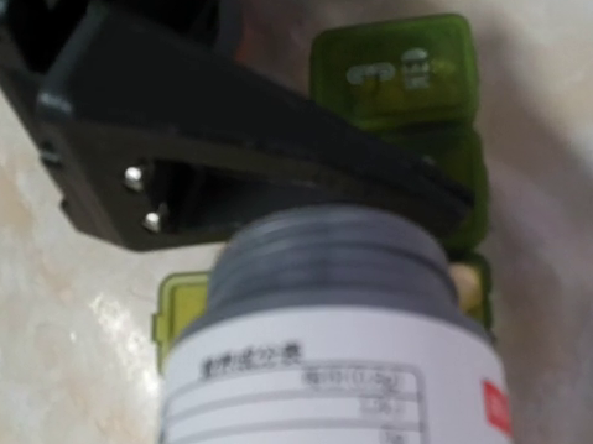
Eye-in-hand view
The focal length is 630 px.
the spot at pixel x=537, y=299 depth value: 0.150m
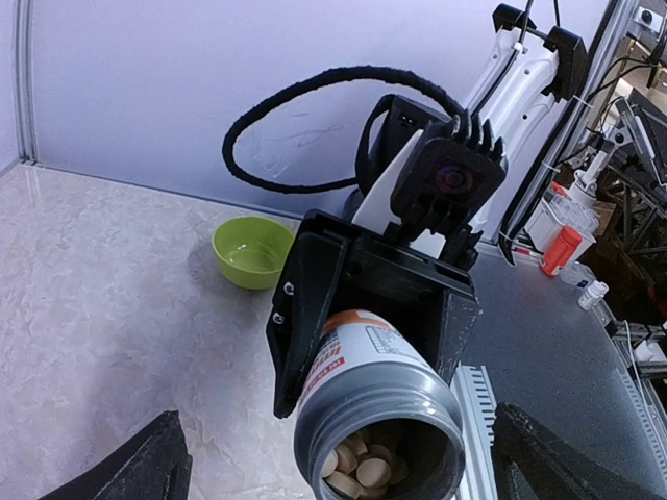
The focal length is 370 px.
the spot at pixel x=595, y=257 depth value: 2.309m
